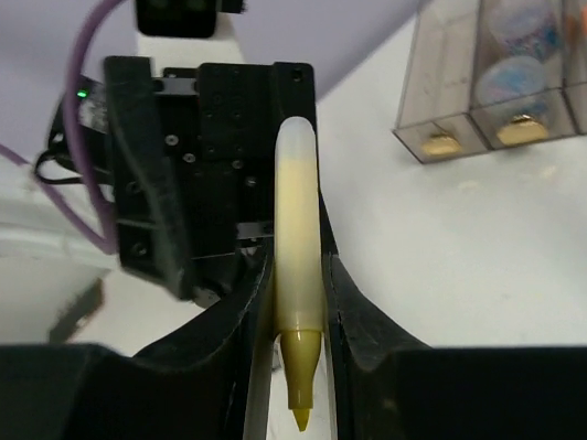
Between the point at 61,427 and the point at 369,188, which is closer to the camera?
the point at 61,427

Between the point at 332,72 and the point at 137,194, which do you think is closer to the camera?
the point at 137,194

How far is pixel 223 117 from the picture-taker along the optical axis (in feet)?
0.74

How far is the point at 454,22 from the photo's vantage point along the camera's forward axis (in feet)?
1.80

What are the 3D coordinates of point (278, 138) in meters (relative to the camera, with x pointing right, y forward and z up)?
(-0.005, 0.159, 0.030)

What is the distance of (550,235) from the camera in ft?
1.15

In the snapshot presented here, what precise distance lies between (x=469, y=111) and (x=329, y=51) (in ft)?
1.08

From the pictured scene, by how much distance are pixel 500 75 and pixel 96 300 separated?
2.589 ft

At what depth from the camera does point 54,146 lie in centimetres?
28.3

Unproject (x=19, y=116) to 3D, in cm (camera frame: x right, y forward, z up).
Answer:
(-36.7, 59.5, 13.9)

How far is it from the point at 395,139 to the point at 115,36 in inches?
15.40

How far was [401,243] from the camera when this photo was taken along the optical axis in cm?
44.8

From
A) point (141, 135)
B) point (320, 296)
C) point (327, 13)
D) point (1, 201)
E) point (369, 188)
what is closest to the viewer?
point (320, 296)

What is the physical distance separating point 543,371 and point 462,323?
14.36 inches

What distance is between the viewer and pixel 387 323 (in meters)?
0.09

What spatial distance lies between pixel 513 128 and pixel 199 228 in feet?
0.96

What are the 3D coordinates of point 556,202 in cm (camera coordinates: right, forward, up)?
(22.5, 35.8, 1.5)

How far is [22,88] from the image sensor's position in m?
0.58

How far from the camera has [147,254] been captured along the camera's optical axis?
204mm

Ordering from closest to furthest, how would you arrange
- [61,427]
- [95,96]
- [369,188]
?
[61,427]
[95,96]
[369,188]

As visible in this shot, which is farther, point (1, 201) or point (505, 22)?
point (505, 22)

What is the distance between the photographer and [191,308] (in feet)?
2.09

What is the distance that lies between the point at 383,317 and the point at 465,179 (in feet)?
1.24
